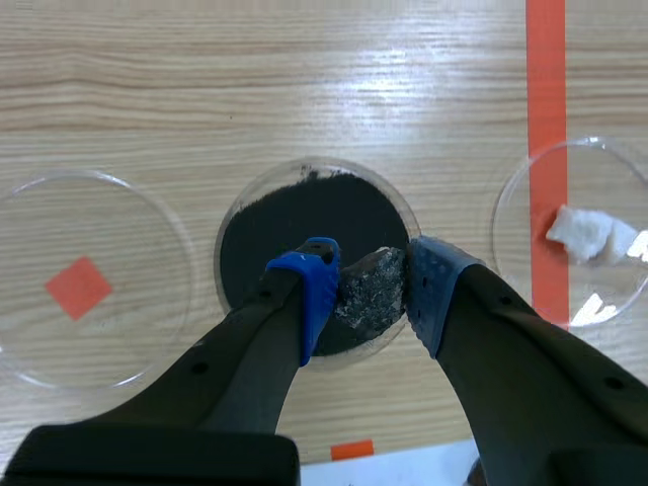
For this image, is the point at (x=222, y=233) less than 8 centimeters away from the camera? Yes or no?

No.

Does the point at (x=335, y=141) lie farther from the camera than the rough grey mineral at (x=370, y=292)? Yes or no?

Yes.

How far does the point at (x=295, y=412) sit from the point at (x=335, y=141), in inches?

5.1

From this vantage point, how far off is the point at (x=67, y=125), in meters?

0.170

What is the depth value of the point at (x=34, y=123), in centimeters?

16.8

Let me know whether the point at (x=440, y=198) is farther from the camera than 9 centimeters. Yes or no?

Yes.

